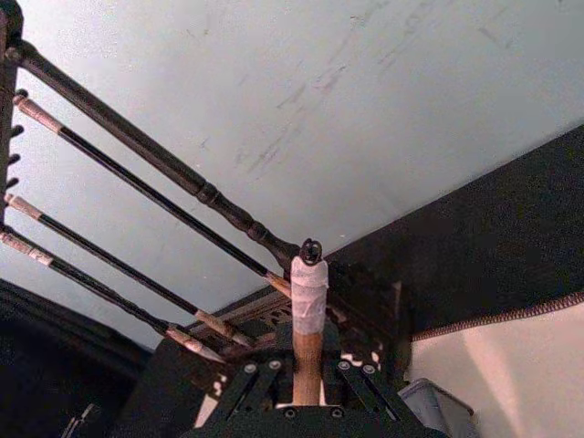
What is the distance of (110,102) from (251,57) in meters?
0.185

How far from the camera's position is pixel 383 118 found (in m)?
0.332

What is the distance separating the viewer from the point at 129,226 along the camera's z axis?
0.587 metres

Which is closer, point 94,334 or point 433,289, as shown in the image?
point 433,289

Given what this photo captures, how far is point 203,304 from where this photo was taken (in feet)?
2.366

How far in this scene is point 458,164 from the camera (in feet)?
1.135

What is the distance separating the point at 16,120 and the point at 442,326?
0.553 metres

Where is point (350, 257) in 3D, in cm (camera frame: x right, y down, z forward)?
(7.5, 4.7, 44.2)

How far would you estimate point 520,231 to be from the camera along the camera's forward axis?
27.2 cm

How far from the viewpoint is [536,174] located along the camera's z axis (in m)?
0.291

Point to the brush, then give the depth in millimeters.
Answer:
[309, 292], 126 millimeters

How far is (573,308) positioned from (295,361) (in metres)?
0.175

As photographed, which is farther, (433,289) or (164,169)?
(433,289)

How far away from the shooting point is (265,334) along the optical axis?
0.356 meters

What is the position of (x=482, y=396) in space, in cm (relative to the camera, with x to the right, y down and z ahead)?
(11.9, 11.0, 22.1)

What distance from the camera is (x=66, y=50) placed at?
0.368 m

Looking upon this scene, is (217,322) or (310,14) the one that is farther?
(217,322)

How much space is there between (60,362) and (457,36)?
3.622 ft
